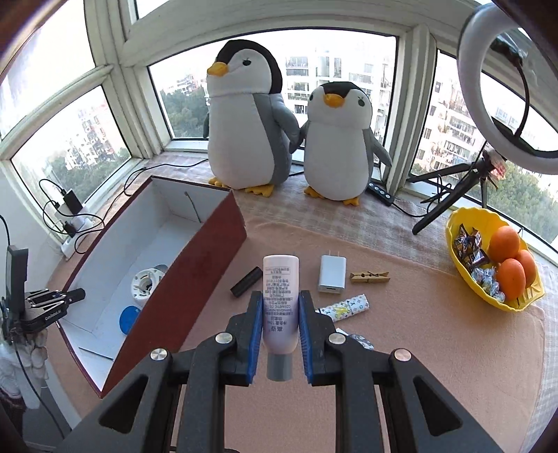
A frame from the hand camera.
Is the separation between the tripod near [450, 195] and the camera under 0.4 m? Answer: Yes
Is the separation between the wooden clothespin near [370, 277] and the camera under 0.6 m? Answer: Yes
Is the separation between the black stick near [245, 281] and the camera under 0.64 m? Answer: Yes
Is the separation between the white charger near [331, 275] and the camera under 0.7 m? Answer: Yes
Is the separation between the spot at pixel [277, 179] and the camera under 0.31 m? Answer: No
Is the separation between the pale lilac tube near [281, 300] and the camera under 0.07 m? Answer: No
